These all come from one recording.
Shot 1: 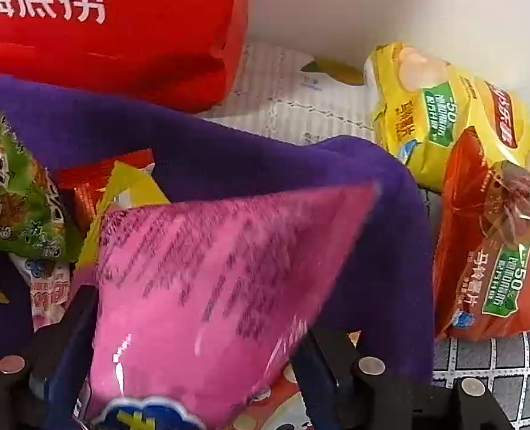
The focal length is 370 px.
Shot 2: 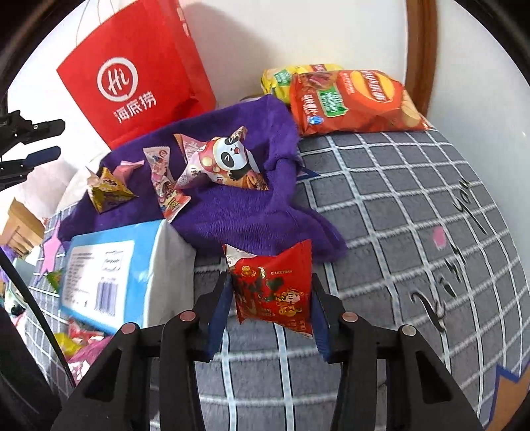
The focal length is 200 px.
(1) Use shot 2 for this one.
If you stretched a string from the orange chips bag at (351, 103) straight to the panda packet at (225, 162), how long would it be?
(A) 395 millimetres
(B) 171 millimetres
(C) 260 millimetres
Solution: (B)
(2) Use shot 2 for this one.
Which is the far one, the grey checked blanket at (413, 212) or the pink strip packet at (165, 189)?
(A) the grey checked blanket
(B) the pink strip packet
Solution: (B)
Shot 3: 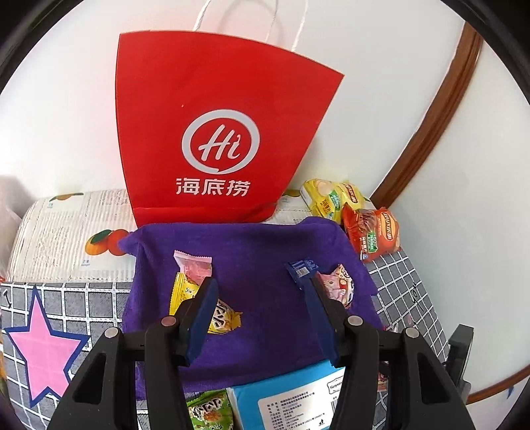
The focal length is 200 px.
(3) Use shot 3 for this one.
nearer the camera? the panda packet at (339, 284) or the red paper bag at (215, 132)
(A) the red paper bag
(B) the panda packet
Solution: (A)
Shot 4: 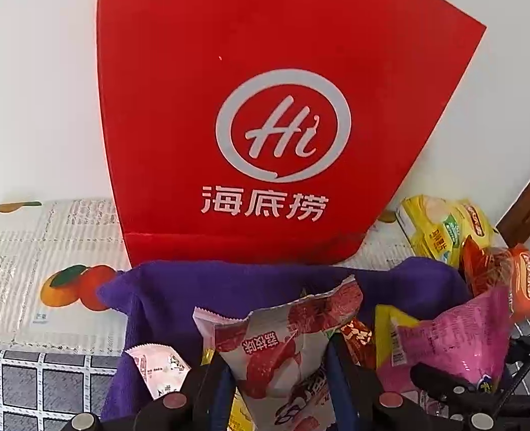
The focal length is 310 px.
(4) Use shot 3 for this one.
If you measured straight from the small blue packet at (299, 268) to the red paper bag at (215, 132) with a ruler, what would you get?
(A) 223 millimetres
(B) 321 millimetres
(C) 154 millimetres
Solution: (A)
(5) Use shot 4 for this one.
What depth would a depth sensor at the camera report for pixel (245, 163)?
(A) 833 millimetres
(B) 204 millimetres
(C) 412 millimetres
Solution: (B)
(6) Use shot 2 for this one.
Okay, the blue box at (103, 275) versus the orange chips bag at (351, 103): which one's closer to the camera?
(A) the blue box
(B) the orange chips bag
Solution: (A)
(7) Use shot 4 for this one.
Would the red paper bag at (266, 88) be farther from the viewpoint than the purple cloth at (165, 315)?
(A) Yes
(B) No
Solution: (B)
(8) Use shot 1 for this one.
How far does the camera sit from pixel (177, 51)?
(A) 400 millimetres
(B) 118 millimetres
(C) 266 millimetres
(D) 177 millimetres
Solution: (D)
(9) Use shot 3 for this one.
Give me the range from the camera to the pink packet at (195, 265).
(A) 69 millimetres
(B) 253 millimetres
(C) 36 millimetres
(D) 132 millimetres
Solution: (B)
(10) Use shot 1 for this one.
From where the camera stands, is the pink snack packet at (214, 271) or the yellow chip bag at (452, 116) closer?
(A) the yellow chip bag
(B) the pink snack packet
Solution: (B)
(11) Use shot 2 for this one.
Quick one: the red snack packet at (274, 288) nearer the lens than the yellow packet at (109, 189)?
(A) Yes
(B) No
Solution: (A)
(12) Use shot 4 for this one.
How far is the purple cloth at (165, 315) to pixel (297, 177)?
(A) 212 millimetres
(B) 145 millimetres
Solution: (B)
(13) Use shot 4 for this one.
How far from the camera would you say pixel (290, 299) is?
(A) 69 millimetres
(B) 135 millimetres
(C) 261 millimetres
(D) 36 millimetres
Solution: (C)
